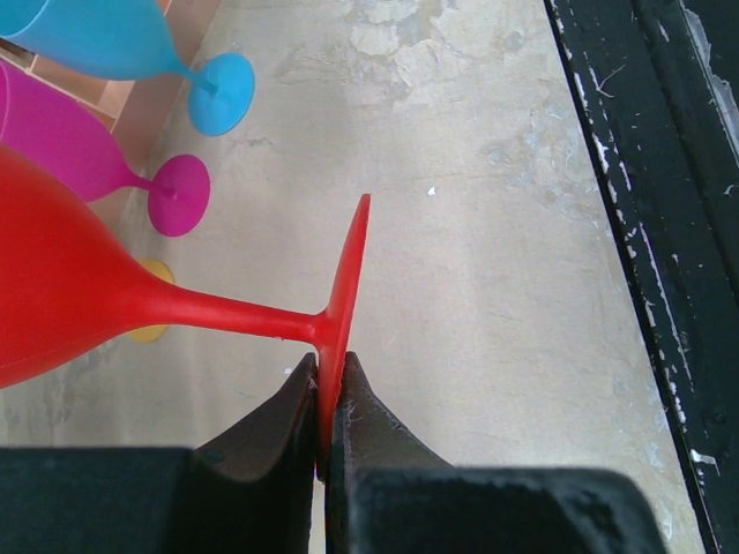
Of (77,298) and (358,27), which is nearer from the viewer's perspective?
(77,298)

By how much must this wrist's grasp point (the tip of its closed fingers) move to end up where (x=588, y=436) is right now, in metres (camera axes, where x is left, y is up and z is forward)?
(-0.131, -0.062, 0.127)

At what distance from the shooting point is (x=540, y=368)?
11.41 inches

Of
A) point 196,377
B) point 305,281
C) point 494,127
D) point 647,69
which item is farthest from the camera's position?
point 196,377

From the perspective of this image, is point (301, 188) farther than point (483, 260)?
Yes

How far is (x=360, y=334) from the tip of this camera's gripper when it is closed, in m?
0.195

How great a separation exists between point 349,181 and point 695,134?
212mm

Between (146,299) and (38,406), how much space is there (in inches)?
18.55

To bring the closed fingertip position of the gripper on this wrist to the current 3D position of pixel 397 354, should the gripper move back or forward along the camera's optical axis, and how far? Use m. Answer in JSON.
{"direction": "forward", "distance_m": 0.182}

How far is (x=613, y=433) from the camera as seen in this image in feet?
0.883

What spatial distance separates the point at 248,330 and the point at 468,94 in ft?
0.854

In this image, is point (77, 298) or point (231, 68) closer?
point (77, 298)

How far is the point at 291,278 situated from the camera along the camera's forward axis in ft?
1.226

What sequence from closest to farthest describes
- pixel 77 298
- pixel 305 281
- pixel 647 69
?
pixel 77 298
pixel 647 69
pixel 305 281

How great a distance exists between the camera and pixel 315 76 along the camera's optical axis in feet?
1.274

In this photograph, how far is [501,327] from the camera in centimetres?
30.3

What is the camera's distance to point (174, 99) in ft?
1.497

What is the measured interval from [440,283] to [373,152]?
108 millimetres

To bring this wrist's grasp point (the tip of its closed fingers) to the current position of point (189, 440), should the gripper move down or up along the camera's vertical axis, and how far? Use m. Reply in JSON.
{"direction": "down", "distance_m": 0.106}

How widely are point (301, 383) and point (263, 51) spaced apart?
0.374 m

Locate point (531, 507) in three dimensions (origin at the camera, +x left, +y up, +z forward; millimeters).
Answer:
(-11, -15, 32)

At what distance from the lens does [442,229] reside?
327 mm

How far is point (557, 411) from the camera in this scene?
0.928 feet

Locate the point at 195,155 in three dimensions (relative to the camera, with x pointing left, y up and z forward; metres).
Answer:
(0.154, 0.107, 0.435)

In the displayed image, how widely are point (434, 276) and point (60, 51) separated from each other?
10.59 inches

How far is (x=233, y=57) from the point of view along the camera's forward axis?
428mm

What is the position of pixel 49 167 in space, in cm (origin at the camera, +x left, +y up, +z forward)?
(19.9, 6.8, 30.2)
